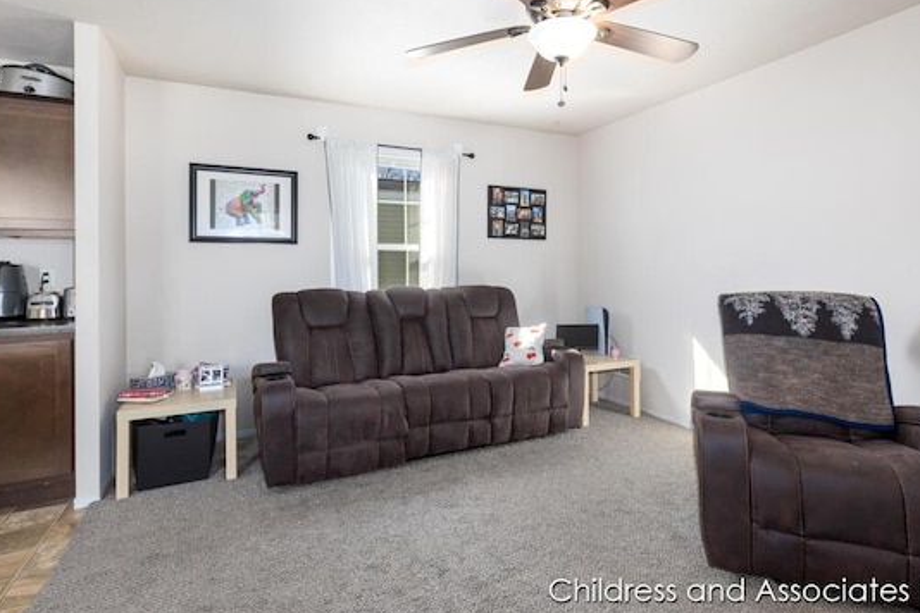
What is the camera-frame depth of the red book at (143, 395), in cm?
284.0
